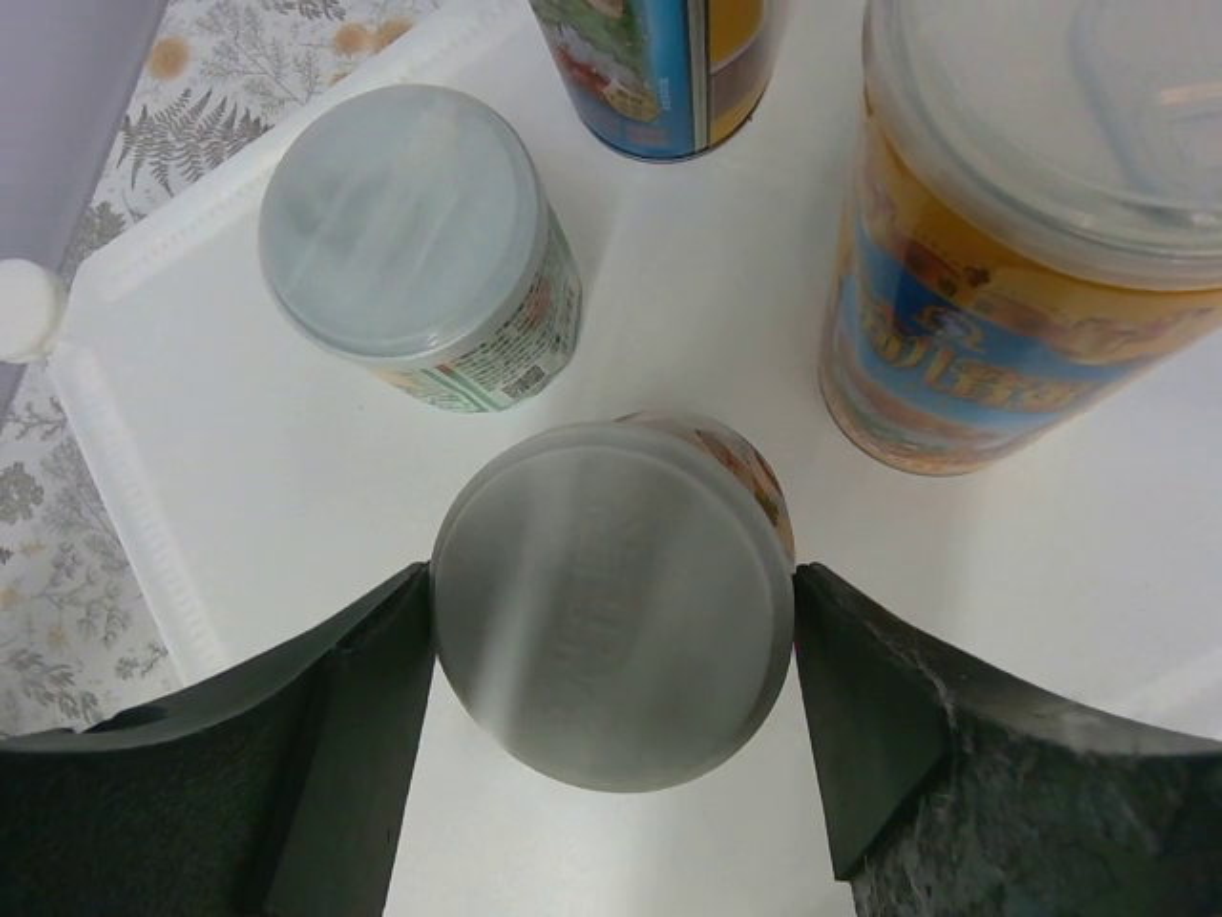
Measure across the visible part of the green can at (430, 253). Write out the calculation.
Actual size ≈ 6.6 cm
Edges: (287, 317), (549, 201)
Size in the image = √((549 − 287)² + (317 − 201)²) = 287 px
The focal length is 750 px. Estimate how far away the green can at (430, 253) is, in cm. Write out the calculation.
Distance from the camera = focal length × actual size ÷ size in the image = 750 × 6.6 ÷ 287 = 17.2 cm
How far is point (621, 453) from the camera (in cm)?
11.9
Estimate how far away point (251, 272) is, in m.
0.25
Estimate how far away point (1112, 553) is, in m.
0.19
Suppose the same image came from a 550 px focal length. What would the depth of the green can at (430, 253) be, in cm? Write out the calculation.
Distance from the camera = focal length × actual size ÷ size in the image = 550 × 6.6 ÷ 287 = 12.6 cm
